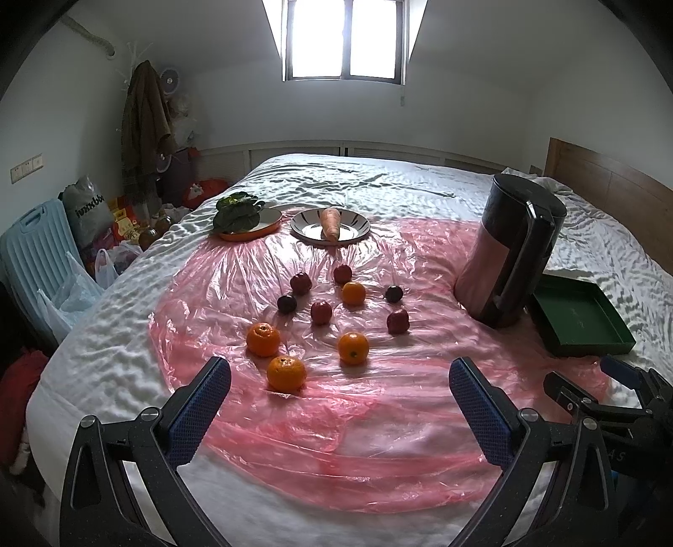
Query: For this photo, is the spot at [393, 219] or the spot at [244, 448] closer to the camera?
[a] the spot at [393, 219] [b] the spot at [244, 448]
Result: b
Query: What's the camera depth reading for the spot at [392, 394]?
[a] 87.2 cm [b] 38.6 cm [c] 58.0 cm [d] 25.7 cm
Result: d
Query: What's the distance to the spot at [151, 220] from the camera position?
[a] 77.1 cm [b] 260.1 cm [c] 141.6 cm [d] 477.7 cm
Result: c
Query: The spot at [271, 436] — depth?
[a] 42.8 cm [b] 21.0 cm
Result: b
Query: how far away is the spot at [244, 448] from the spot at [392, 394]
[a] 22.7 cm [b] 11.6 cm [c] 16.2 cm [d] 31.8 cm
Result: c
